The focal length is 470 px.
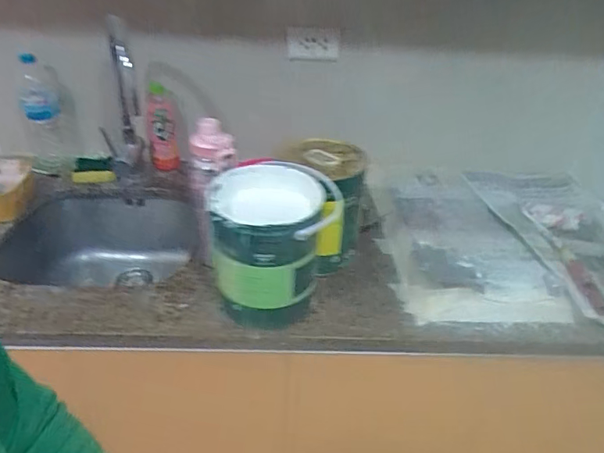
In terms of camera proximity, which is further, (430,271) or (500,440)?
(500,440)

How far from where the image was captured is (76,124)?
103.4cm

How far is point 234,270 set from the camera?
0.677 m

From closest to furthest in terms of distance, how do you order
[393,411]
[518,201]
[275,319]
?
[275,319], [518,201], [393,411]

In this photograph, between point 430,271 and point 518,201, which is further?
point 518,201

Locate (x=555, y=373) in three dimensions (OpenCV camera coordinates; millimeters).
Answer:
(519, 302, 967)

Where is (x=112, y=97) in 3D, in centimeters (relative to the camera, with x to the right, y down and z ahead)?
(-38.7, -26.3, 95.9)

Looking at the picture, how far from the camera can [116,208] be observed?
3.433 ft

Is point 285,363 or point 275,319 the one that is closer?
point 275,319

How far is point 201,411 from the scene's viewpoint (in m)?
1.221

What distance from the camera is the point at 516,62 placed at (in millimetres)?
1041

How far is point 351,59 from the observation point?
38.32 inches

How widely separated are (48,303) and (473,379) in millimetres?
865

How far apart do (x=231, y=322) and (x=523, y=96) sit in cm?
84.8

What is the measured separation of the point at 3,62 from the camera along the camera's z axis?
0.921 meters

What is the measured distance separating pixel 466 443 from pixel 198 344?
734mm

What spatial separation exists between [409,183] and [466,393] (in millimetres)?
490

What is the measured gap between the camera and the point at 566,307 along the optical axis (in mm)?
775

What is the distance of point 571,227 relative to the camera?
3.241 ft

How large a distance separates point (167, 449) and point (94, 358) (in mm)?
305

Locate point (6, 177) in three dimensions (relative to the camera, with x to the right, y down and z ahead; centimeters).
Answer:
(-60.5, -10.0, 96.5)

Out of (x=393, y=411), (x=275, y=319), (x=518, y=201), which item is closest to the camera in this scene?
(x=275, y=319)

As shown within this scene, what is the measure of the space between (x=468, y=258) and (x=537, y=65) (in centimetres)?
50.0
